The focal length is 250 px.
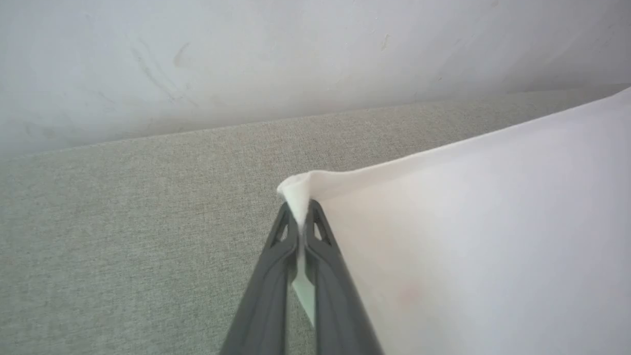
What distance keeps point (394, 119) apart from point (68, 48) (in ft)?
1.061

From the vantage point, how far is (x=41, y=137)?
11.73 inches

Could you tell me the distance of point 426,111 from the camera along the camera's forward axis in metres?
0.289

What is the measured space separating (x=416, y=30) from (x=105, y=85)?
33.9 cm

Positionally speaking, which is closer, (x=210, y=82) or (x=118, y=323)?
(x=118, y=323)

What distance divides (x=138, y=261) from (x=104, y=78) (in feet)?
0.679

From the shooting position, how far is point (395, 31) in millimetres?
262

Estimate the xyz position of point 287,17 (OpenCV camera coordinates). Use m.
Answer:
(-0.026, -0.149, 0.228)

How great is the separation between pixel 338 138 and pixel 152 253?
177 millimetres

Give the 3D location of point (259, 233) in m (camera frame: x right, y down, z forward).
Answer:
(-0.040, 0.040, 0.179)

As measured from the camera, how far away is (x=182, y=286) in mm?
156

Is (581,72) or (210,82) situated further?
(581,72)

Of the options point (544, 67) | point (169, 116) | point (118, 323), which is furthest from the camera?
point (544, 67)

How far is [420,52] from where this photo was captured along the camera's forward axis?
0.964 ft

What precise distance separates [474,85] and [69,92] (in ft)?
1.697

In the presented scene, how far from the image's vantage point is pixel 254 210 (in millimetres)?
189

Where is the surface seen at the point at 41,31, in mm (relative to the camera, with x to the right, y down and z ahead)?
(-236, -126, 192)

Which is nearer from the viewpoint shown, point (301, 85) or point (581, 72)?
point (301, 85)

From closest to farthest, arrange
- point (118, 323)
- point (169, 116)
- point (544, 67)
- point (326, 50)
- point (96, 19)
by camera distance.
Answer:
point (118, 323) < point (96, 19) < point (326, 50) < point (169, 116) < point (544, 67)

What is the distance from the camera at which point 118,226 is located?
0.173 meters

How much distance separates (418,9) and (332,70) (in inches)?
4.17

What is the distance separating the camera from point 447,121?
28.5 cm

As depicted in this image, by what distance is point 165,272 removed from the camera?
0.159 m
